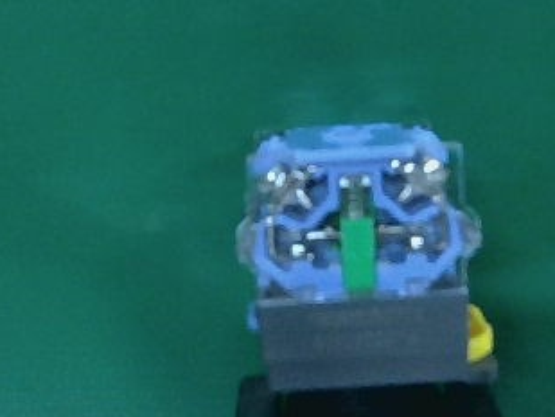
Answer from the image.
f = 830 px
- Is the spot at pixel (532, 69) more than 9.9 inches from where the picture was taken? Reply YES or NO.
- NO
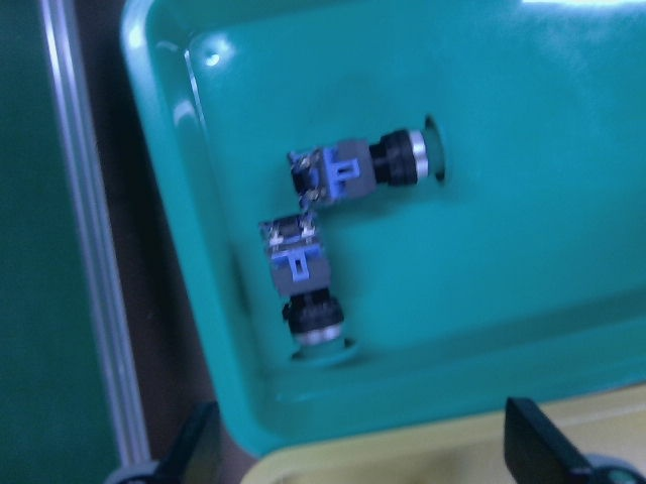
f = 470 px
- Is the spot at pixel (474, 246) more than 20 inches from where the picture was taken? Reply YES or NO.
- NO
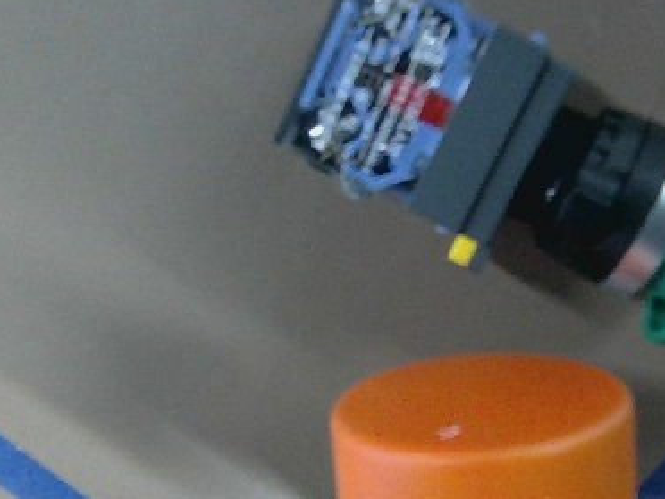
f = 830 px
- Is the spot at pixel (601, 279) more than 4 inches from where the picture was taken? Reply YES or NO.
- YES
